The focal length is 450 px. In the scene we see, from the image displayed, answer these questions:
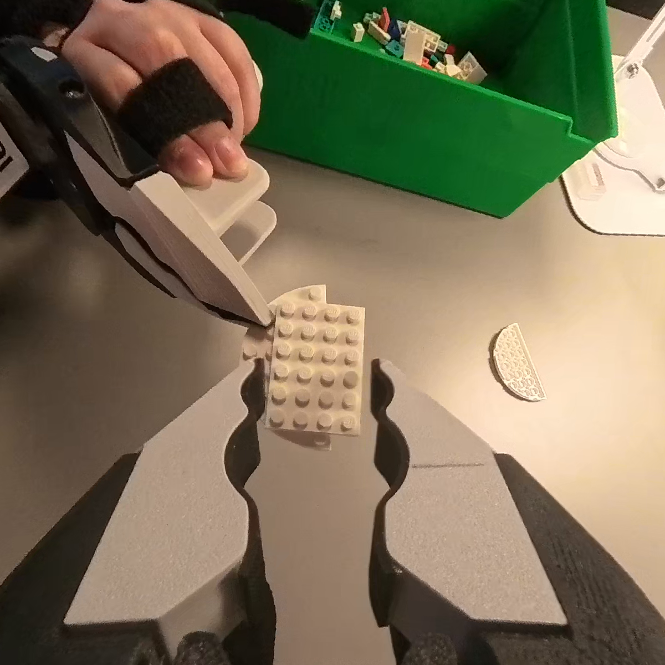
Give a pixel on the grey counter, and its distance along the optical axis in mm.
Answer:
(536, 447), 328 mm

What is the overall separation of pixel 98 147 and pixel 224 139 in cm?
4.7

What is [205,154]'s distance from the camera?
183mm

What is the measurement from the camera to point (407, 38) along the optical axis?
44.2 cm

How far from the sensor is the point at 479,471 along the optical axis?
0.087 metres

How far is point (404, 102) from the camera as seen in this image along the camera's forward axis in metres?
0.315

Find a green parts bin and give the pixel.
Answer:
[392, 102]

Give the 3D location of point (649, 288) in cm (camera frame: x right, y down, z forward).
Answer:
(28.9, -3.3, 43.0)

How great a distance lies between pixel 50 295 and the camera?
0.916ft

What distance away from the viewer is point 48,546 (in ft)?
0.223

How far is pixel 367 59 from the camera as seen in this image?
29.2 cm

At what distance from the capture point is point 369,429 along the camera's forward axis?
298 mm

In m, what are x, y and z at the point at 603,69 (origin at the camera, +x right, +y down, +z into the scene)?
(0.188, -0.176, 0.353)
